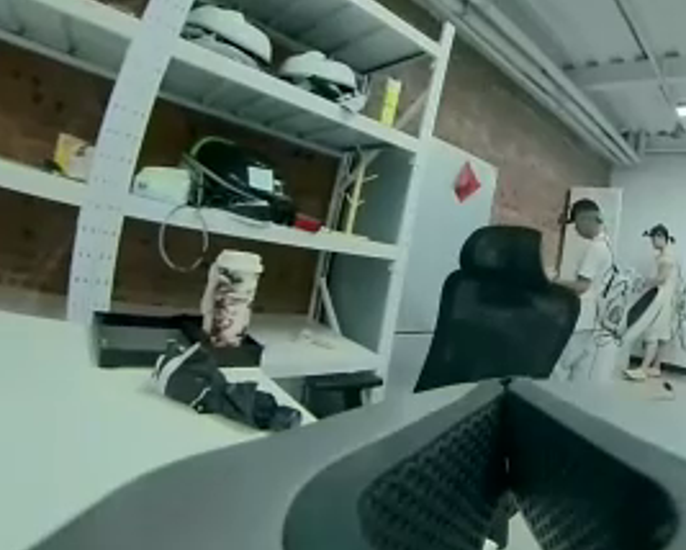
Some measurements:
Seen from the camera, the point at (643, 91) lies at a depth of 2.6 metres.
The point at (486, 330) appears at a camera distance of 1.2 metres.
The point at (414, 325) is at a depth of 1.7 metres.
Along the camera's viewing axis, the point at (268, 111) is 1.5 metres out.
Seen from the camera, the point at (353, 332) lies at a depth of 1.8 metres.
